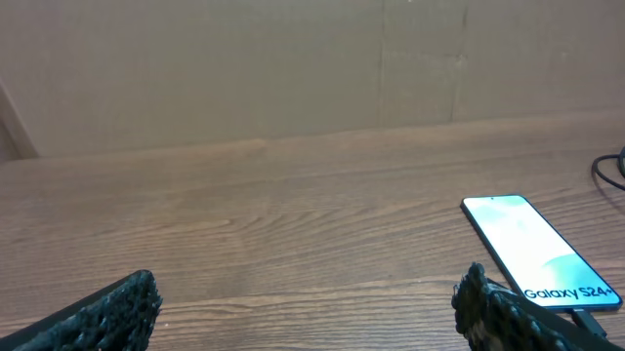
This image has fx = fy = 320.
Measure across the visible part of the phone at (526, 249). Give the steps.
Physical span ≈ 15.5 cm
Endpoints: (475, 197), (581, 307)
Apparent span = sqrt((581 - 475)^2 + (307 - 197)^2) = 153 px
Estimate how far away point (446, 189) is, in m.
0.425
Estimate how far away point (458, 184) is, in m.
0.434
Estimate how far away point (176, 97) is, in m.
0.583
